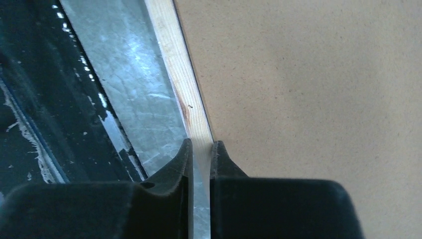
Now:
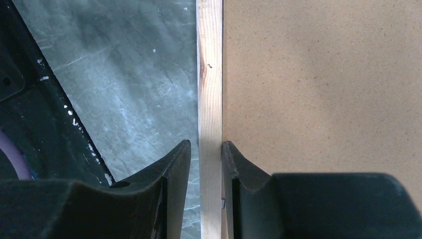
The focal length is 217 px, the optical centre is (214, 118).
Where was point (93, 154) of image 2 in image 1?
[86, 69]
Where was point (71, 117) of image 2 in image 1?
[61, 21]
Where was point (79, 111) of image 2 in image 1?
[72, 15]
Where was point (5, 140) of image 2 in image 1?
out of view
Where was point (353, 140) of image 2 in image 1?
[374, 52]
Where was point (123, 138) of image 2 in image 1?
[123, 50]
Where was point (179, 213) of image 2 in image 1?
on the gripper
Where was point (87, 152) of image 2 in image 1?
[79, 65]
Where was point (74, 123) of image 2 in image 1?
[65, 29]
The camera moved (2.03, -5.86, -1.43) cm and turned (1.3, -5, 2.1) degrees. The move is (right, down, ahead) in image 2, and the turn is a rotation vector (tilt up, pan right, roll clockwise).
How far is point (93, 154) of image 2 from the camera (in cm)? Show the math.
Same point in image 1: (86, 69)
Lens distortion: small
With the camera's turn undone = (86, 69) rotated by (-1.3, 5, -2.1) degrees = (109, 80)
Disparity in y = 80 − 154 = -74 px
Pixels from centre = 80 − 118 = -38 px
Depth = (focal length × move down − pixels from centre × move ahead) ÷ disparity = (217 × (-5.86) − (-38) × (-1.43)) ÷ (-74) = (-1271.62 − 54.34) ÷ (-74) = -1325.96 ÷ (-74) = 17.9 cm
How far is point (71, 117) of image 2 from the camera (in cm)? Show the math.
Same point in image 1: (61, 21)
Lens distortion: small
With the camera's turn undone = (61, 21) rotated by (-1.3, 5, -2.1) degrees = (86, 37)
Disparity in y = 37 − 117 = -80 px
Pixels from centre = 37 − 118 = -81 px
Depth = (focal length × move down − pixels from centre × move ahead) ÷ disparity = (217 × (-5.86) − (-81) × (-1.43)) ÷ (-80) = (-1271.62 − 115.83) ÷ (-80) = -1387.45 ÷ (-80) = 17.3 cm
